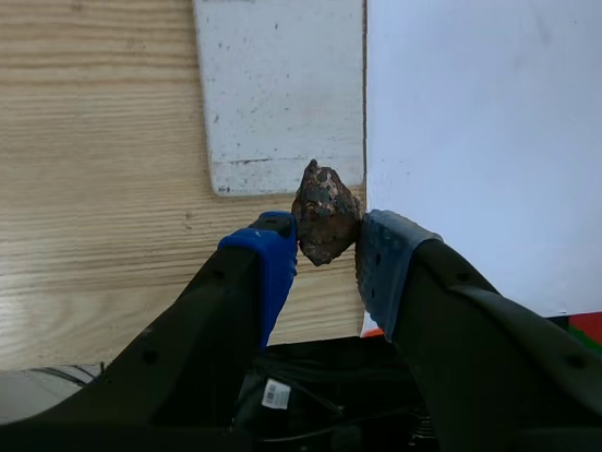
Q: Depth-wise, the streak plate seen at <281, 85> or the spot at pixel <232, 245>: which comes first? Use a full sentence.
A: Of the two, the streak plate seen at <281, 85> and the spot at pixel <232, 245>, the one nearest the camera is the spot at pixel <232, 245>.
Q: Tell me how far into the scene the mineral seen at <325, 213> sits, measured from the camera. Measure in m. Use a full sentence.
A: Looking through the camera, the mineral seen at <325, 213> is about 0.133 m away.
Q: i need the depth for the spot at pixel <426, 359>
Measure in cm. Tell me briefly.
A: The spot at pixel <426, 359> sits 10.9 cm from the camera.
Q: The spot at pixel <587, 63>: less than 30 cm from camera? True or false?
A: True.
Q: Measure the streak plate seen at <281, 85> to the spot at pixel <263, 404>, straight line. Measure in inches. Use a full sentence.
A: The streak plate seen at <281, 85> and the spot at pixel <263, 404> are 14.1 in apart.
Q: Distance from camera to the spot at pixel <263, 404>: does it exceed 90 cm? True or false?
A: False.
